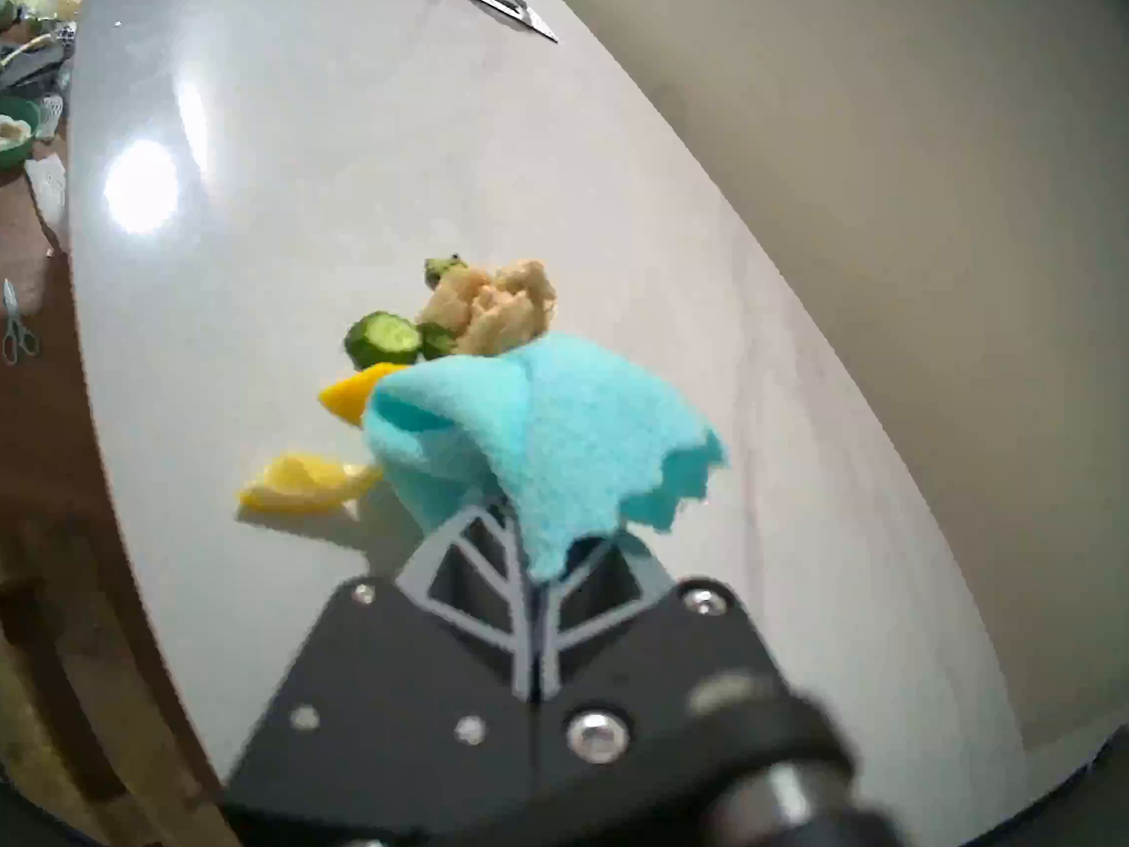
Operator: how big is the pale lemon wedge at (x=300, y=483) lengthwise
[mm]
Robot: 34 millimeters.
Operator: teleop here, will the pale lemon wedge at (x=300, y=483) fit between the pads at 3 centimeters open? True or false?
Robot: True.
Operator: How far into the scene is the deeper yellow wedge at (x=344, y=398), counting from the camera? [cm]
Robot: 15.8 centimeters.
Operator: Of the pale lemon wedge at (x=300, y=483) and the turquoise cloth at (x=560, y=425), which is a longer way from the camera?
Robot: The pale lemon wedge.
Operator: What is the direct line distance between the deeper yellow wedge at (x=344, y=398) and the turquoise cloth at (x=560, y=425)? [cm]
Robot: 9.9 centimeters.
